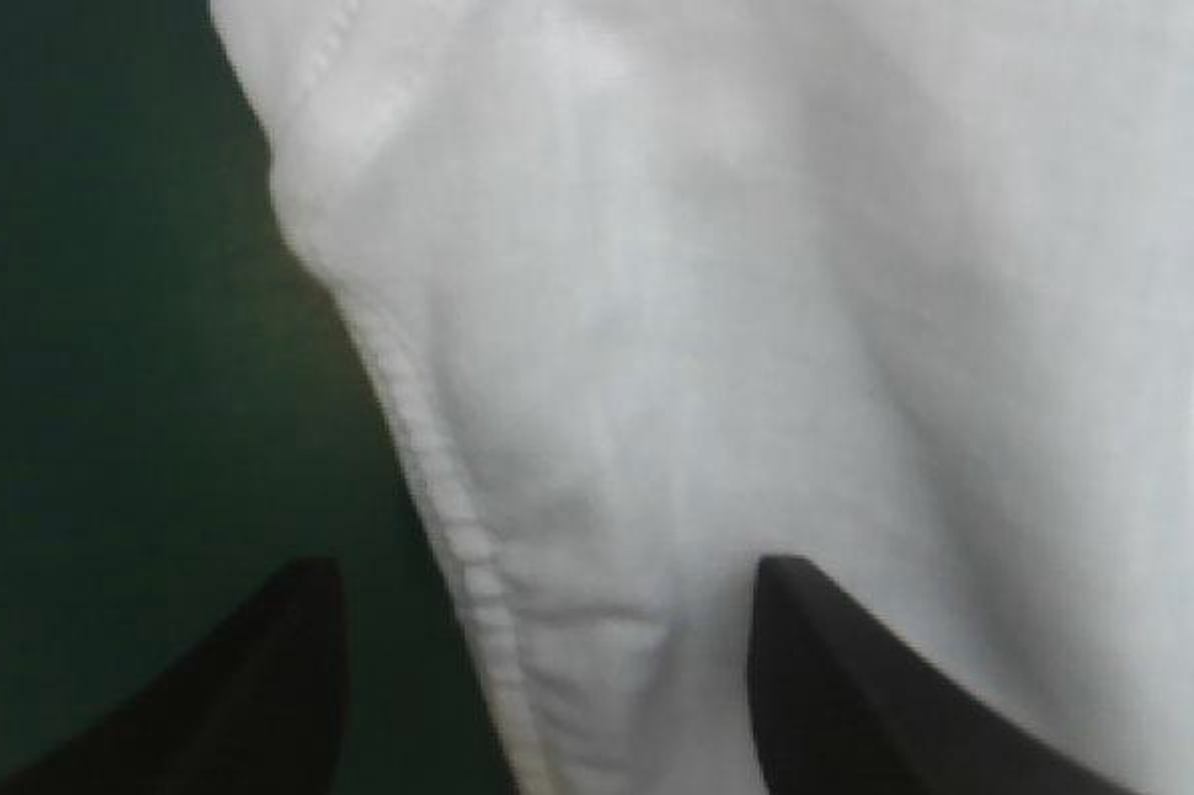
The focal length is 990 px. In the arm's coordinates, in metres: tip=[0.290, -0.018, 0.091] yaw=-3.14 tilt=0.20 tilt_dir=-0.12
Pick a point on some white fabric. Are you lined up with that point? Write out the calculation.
White fabric: at (728, 251)
Where the gripper would land: (564, 607)
Error right in the picture ≈ 0.019 m
Error up in the picture ≈ 0.045 m
Picture right, in the arm's axes = (cos(yaw), sin(yaw)) = (cos(-3.14), sin(-3.14)) = (-1.000, -0.002)
Picture up, in the arm's axes = (-sin(yaw), cos(yaw)) = (0.002, -1.000)
Move = error right × picture right + error up × picture up = 0.019 × (-1.000, -0.002) + 0.045 × (0.002, -1.000) = (-0.019, -0.045) m
Goal = tip + move = (0.290, -0.018) + (-0.019, -0.045) = (0.271, -0.063) m
Length of the move = √((-0.019)² + (-0.045)²) = 0.049 m
Lined up (within 0.02 m)? 0.049 ≥ 0.02, so no
